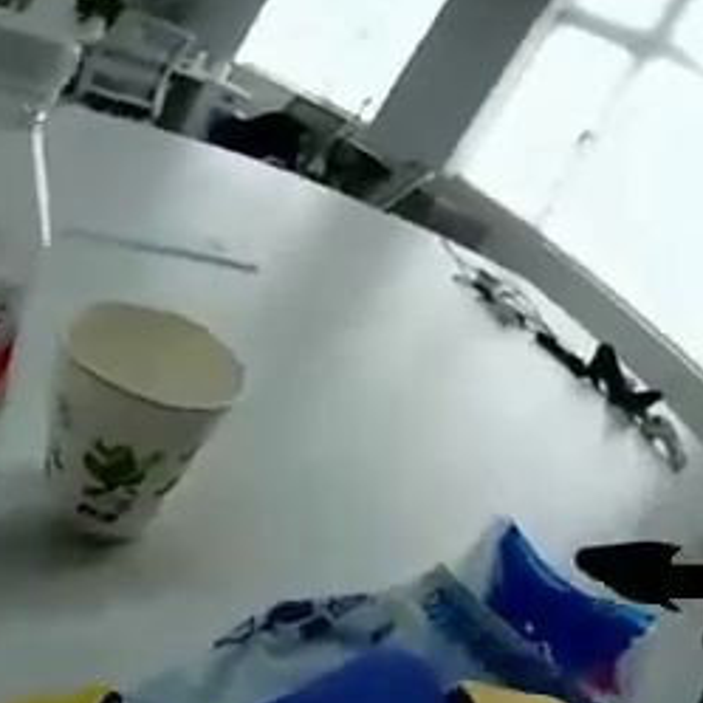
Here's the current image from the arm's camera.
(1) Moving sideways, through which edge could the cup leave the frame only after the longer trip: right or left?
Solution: right
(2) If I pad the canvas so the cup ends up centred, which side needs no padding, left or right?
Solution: right
